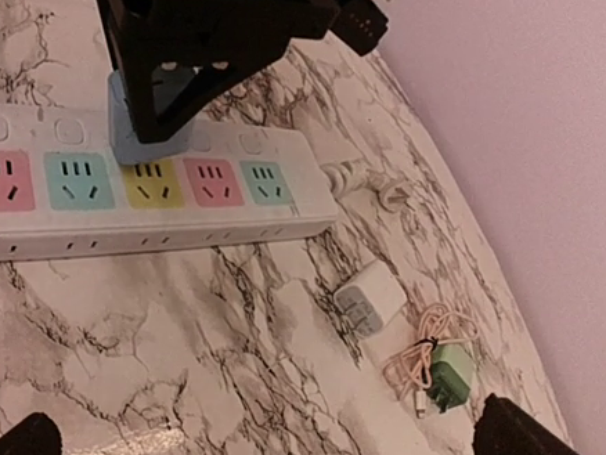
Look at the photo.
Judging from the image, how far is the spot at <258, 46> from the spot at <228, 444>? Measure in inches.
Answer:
Somewhere around 7.7 in.
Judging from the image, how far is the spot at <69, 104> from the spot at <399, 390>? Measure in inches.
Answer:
Somewhere around 12.0 in.
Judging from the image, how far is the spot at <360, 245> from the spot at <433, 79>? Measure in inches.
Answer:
Somewhere around 13.6 in.
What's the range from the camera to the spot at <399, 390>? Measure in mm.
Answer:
Estimated at 338 mm.
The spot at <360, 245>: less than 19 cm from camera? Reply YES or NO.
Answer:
NO
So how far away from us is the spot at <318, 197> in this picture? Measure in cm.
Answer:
The spot at <318, 197> sits about 33.4 cm away.
